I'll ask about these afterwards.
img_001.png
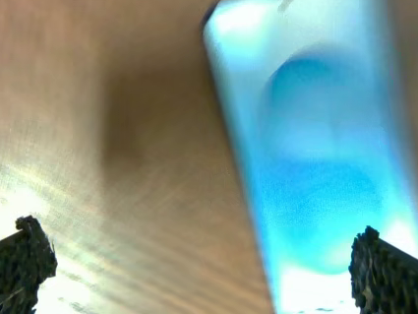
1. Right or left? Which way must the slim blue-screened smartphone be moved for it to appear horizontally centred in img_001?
Left.
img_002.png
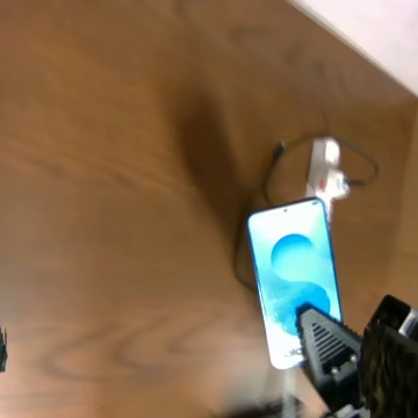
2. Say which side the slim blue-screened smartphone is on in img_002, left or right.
Right.
